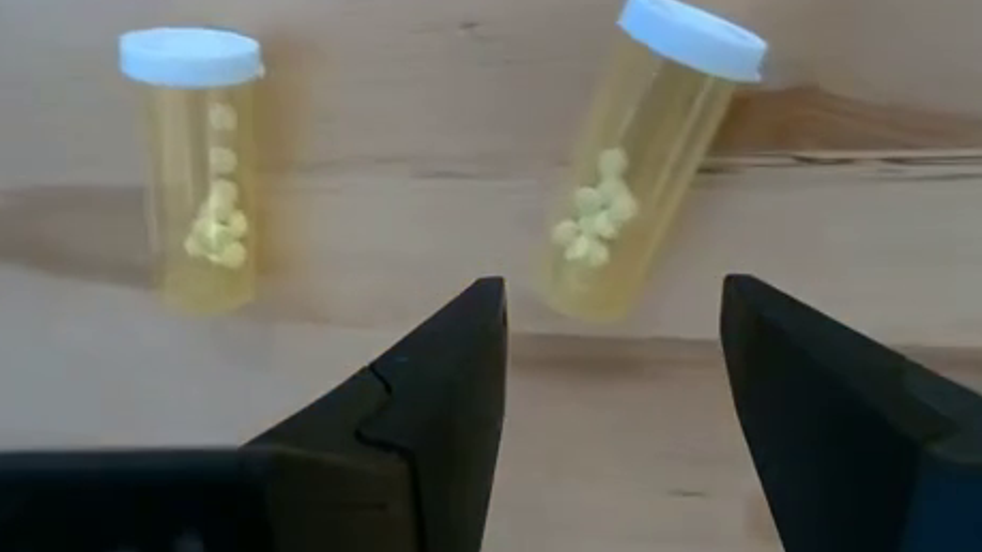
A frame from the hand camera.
How far must the jaws travel forward to reach the level of the tilted yellow bottle? Roughly is fine. Reply in plain English.
5 cm forward.
Can you confirm the jaws are lined up with the tilted yellow bottle to within 2 cm? Write 1 for yes and 0 for no.
1
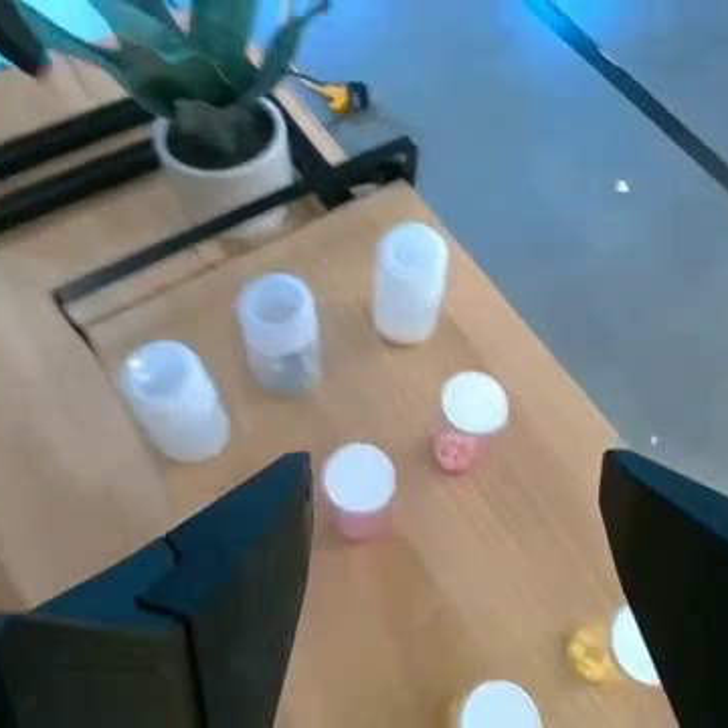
How far must the jaws travel forward to reach the level of the pink bottles at x=358, y=486? Roughly is fine. Reply in plain English.
12 cm forward.
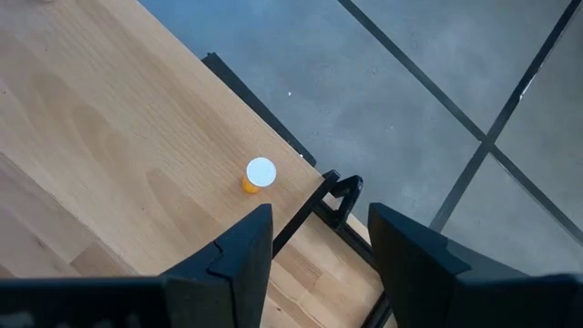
How far must the jaws travel forward to reach the level of the orange bottle? Roughly is fine. Reply in plain English.
14 cm forward.
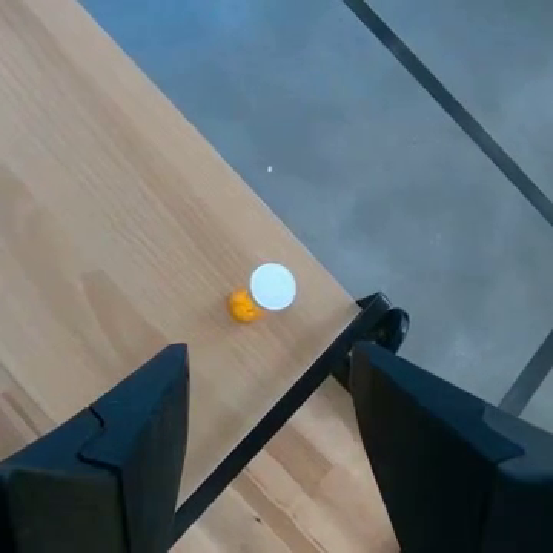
How far must the jaws travel forward to reach the level of the orange bottle at x=260, y=292? Roughly is fine. Reply in plain English.
15 cm forward.
